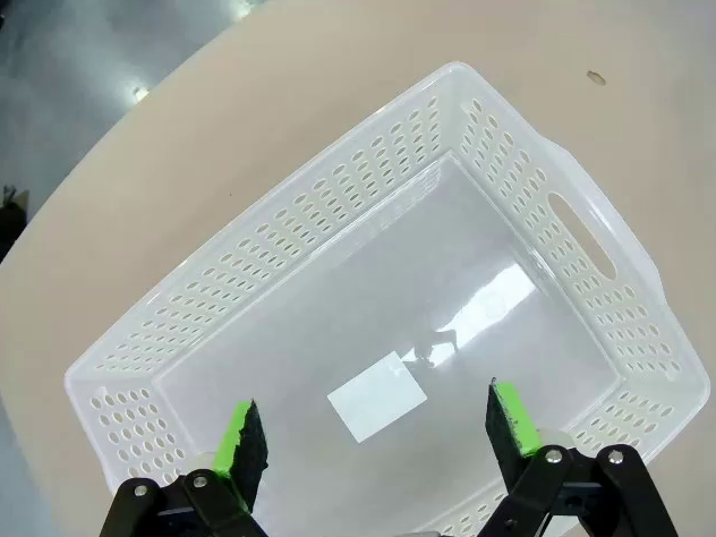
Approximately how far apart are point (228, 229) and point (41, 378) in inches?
10.70

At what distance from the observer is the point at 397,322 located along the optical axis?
241mm

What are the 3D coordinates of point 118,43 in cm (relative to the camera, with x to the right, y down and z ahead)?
(-110.0, -103.8, 145.7)

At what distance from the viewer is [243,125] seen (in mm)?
279

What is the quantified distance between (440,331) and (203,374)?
15.7 centimetres

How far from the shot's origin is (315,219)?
222 mm

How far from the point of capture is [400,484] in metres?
0.225

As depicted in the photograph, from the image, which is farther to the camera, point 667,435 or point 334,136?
point 334,136

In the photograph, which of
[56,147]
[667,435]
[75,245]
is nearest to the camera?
[667,435]

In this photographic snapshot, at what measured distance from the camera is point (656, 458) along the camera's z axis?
20.0 centimetres

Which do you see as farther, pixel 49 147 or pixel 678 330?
pixel 49 147

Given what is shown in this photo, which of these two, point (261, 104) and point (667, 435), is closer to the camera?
point (667, 435)

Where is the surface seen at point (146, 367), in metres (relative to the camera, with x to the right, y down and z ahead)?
(-0.140, 0.065, 0.242)

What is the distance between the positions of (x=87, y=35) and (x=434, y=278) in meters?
2.261

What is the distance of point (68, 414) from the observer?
271 mm

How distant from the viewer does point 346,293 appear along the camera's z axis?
9.77 inches

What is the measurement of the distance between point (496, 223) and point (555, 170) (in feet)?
0.244

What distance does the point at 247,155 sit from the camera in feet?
0.899

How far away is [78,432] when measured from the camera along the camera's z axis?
26.7 cm

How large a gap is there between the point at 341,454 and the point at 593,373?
6.41 inches

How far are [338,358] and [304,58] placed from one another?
21.8 centimetres

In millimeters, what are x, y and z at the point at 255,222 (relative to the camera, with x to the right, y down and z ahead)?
(-49, -22, 191)

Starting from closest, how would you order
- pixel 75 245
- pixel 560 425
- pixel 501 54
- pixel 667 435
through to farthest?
pixel 667 435 → pixel 560 425 → pixel 501 54 → pixel 75 245
